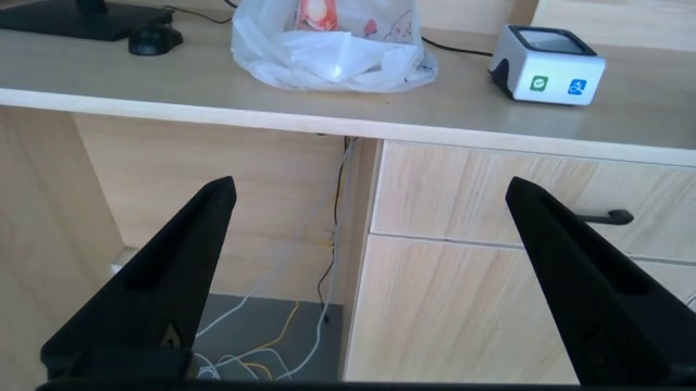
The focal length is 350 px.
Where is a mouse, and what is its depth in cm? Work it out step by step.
Pixel: (156, 38)
Edge pixels: (128, 40), (183, 40)
Size in the image = 183 − 128 = 55 px
Actual size ≈ 7.4 cm
Depth = focal length × actual size ÷ size in the image = 350 × 7.4 ÷ 55 = 47.1 cm
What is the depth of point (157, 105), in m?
0.341
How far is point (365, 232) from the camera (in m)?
0.450
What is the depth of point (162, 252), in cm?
8.9
